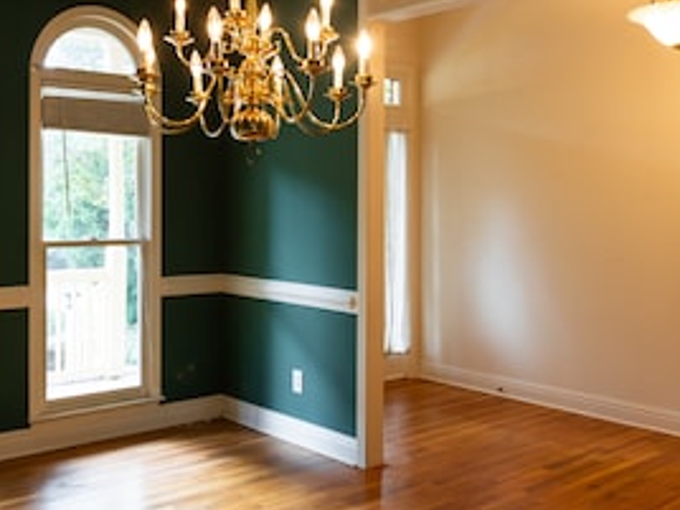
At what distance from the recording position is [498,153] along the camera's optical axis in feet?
20.2

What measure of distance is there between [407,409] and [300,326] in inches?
51.0

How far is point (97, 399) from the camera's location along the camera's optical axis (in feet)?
15.8

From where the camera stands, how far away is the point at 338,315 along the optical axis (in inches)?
180

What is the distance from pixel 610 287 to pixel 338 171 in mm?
2186

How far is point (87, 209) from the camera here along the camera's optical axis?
4751 mm

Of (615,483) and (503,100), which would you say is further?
(503,100)

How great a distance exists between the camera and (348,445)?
451 centimetres

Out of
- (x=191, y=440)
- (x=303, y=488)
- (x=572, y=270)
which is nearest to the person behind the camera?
(x=303, y=488)

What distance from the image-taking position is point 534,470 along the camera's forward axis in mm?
4473

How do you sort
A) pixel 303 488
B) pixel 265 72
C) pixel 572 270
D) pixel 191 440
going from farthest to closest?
pixel 572 270, pixel 191 440, pixel 303 488, pixel 265 72

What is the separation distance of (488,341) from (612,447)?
151 centimetres

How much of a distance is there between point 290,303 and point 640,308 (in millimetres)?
2299

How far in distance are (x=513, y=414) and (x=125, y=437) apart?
258 centimetres

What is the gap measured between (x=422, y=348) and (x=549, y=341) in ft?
3.90

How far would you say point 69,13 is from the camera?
4499 millimetres

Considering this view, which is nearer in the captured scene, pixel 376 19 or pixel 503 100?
pixel 376 19

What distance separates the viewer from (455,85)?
641 centimetres

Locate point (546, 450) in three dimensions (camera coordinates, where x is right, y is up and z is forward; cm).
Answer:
(118, -112, 484)

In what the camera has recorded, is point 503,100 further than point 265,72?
Yes

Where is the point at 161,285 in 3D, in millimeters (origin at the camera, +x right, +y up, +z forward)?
(-1136, -188, 5037)

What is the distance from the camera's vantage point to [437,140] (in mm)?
6564

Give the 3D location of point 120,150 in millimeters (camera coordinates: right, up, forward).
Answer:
(-1365, 646, 4886)
